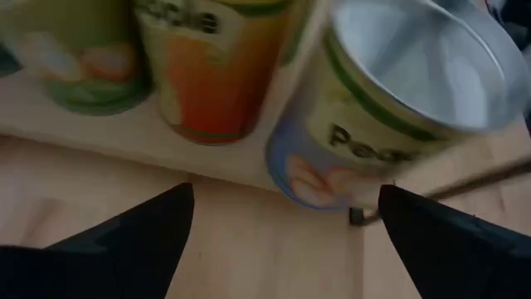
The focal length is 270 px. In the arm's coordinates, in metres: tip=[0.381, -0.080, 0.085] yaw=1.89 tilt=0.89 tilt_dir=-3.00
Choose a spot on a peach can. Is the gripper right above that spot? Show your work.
Peach can: at (390, 109)
Where the gripper would land: (255, 242)
Error right in the picture ≈ 0.016 m
Error up in the picture ≈ 0.011 m
Picture right, in the arm's axes = (cos(yaw), sin(yaw)) = (cos(1.89), sin(1.89)) = (-0.314, 0.949)
Picture up, in the arm's axes = (-sin(yaw), cos(yaw)) = (-0.949, -0.314)
Move = error right * picture right + error up * picture up = 0.016 * (-0.314, 0.949) + 0.011 * (-0.949, -0.314) = (-0.015, 0.012) m
Goal = tip + move = (0.381, -0.080) + (-0.015, 0.012) = (0.366, -0.068) m
Distance to move = sqrt((-0.015)^2 + 0.012^2) = 0.019 m
Lined up (within 0.02 m)? 0.019 < 0.02, so yes
